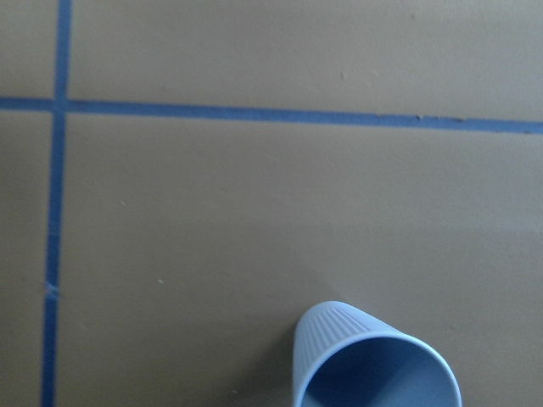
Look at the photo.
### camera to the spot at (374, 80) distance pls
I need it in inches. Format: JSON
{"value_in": 12}

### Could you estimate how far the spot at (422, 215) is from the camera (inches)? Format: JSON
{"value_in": 12}

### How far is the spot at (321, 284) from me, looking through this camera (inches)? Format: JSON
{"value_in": 12}

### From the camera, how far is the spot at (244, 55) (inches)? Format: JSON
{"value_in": 12}

